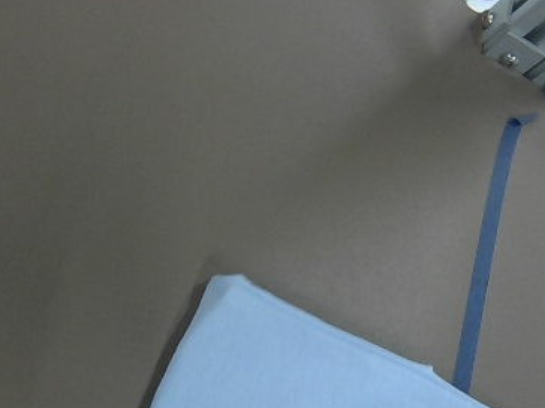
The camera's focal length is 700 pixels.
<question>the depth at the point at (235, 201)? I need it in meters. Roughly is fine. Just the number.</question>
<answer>0.31</answer>
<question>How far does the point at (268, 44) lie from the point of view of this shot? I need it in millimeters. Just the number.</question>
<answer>349</answer>
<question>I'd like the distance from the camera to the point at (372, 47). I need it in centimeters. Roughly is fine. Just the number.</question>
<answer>37</answer>
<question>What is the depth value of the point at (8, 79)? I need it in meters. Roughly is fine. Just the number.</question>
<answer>0.29</answer>
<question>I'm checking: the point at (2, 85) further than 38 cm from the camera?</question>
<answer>no</answer>
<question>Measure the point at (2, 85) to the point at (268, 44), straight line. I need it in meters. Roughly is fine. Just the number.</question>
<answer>0.13</answer>
